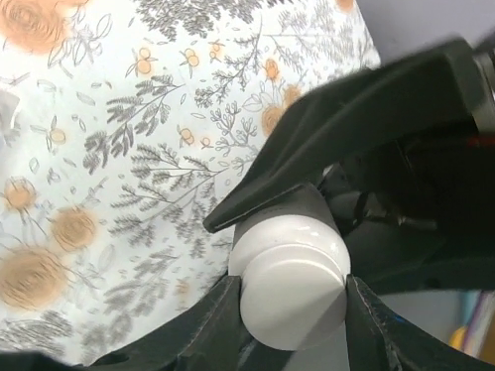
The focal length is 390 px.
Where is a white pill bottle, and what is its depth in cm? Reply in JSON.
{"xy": [289, 255], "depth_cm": 13.2}
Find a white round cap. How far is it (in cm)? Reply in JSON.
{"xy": [293, 302], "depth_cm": 13.6}
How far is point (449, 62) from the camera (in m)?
0.110
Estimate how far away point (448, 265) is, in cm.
15.8
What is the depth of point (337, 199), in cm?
41.9
